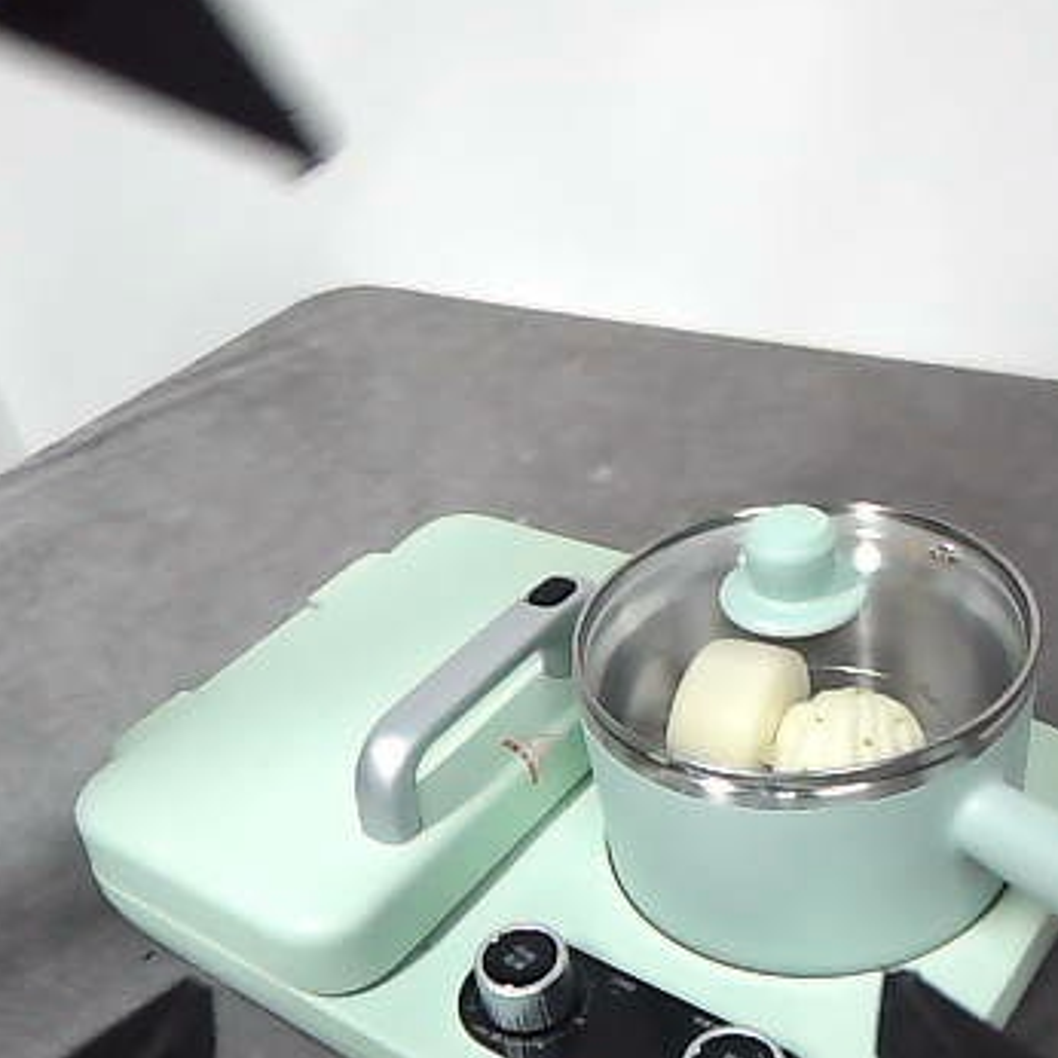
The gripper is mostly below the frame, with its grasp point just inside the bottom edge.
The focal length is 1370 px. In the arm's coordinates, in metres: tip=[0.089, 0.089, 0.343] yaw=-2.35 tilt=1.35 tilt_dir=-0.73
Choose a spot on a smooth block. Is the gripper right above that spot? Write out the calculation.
Smooth block: at (735, 704)
Where the gripper would land: below the picture
Error right in the picture: about 0.030 m
Error up in the picture: about 0.315 m
Picture right, in the arm's axes = (cos(yaw), sin(yaw)) = (cos(-2.35), sin(-2.35)) = (-0.703, -0.711)
Picture up, in the arm's axes = (-sin(yaw), cos(yaw)) = (0.711, -0.703)
Move = error right * picture right + error up * picture up = 0.030 * (-0.703, -0.711) + 0.315 * (0.711, -0.703) = (0.203, -0.243) m
New position = tip + move = (0.089, 0.089) + (0.203, -0.243) = (0.292, -0.154) m
Distance to move = sqrt(0.203^2 + (-0.243)^2) = 0.317 m
Lined up (within 0.02 m)? 0.317 >= 0.02, so no
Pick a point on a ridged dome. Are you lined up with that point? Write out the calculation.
Ridged dome: at (851, 735)
Where the gripper would land: below the picture
Error right in the picture: about 0.066 m
Error up in the picture: about 0.290 m
Picture right, in the arm's axes = (cos(yaw), sin(yaw)) = (cos(-2.35), sin(-2.35)) = (-0.703, -0.711)
Picture up, in the arm's axes = (-sin(yaw), cos(yaw)) = (0.711, -0.703)
Move = error right * picture right + error up * picture up = 0.066 * (-0.703, -0.711) + 0.290 * (0.711, -0.703) = (0.160, -0.251) m
New position = tip + move = (0.089, 0.089) + (0.160, -0.251) = (0.249, -0.162) m
Distance to move = sqrt(0.160^2 + (-0.251)^2) = 0.298 m
Lined up (within 0.02 m)? 0.298 >= 0.02, so no
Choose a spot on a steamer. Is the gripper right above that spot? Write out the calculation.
Steamer: at (805, 802)
Where the gripper would land: below the picture
Error right in the picture: about 0.045 m
Error up in the picture: about 0.244 m
Picture right, in the arm's axes = (cos(yaw), sin(yaw)) = (cos(-2.35), sin(-2.35)) = (-0.703, -0.711)
Picture up, in the arm's axes = (-sin(yaw), cos(yaw)) = (0.711, -0.703)
Move = error right * picture right + error up * picture up = 0.045 * (-0.703, -0.711) + 0.244 * (0.711, -0.703) = (0.142, -0.204) m
New position = tip + move = (0.089, 0.089) + (0.142, -0.204) = (0.231, -0.115) m
Distance to move = sqrt(0.142^2 + (-0.204)^2) = 0.249 m
Lined up (within 0.02 m)? 0.249 >= 0.02, so no
